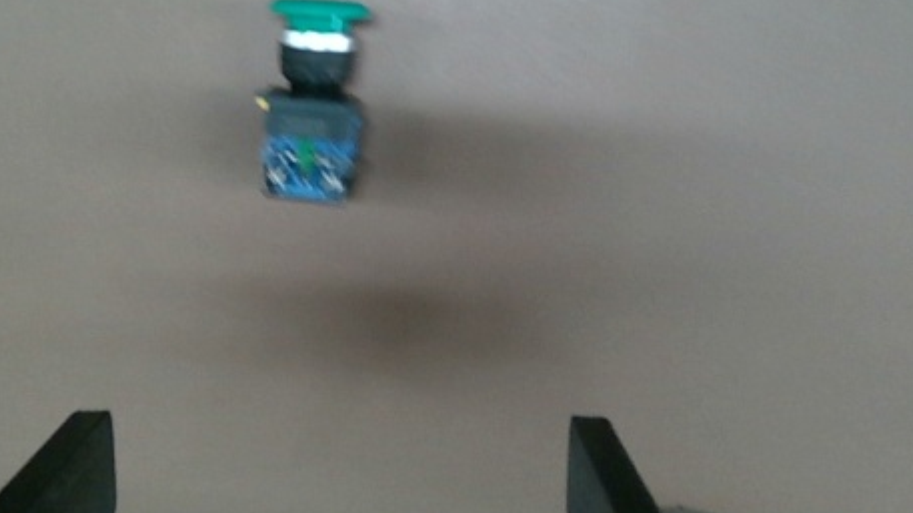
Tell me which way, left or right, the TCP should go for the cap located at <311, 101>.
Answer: I'd say left.
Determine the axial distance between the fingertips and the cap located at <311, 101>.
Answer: Still 0.142m.
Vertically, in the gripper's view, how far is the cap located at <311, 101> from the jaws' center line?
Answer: Approximately 0.064m up.
